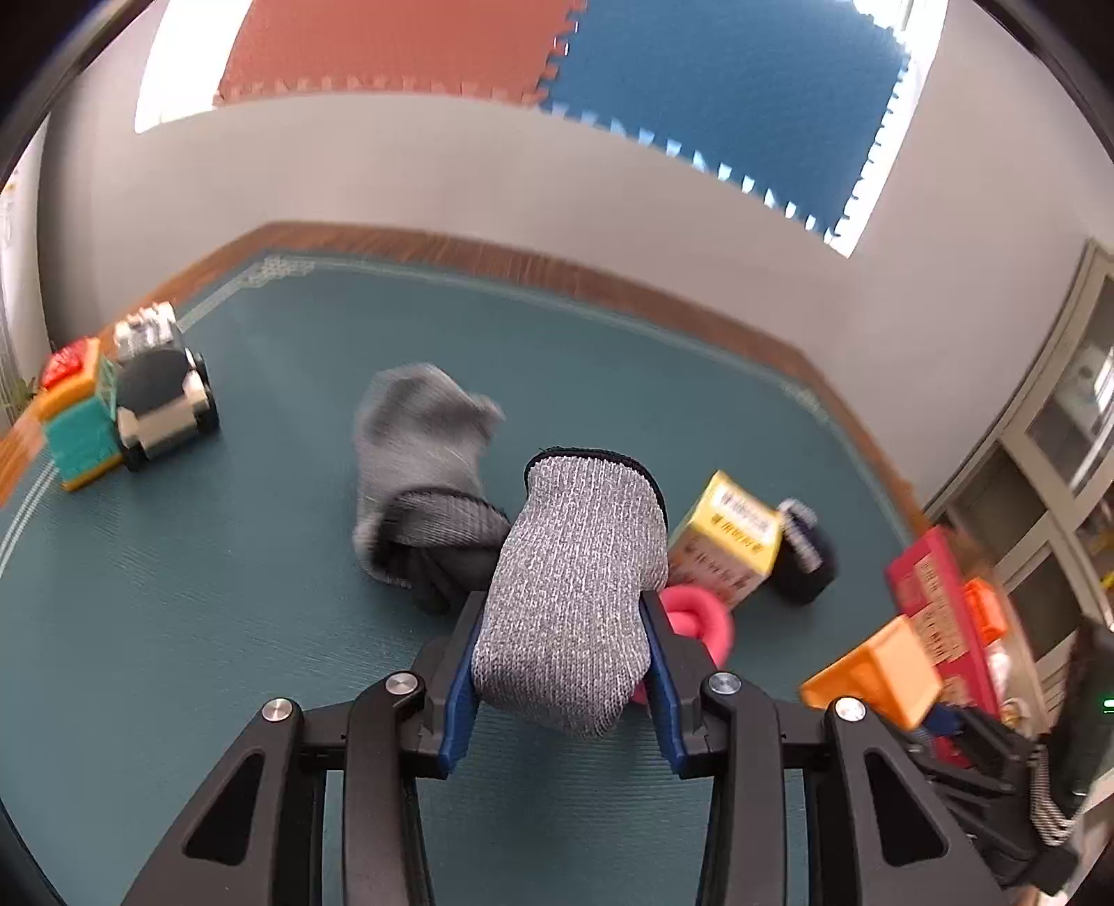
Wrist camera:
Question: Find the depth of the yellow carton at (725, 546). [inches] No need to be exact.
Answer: about 7 in

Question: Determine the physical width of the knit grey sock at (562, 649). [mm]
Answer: about 38 mm

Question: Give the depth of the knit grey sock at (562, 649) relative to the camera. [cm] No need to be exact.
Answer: about 9 cm

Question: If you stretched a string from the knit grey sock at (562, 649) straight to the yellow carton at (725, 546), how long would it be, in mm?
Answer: about 114 mm

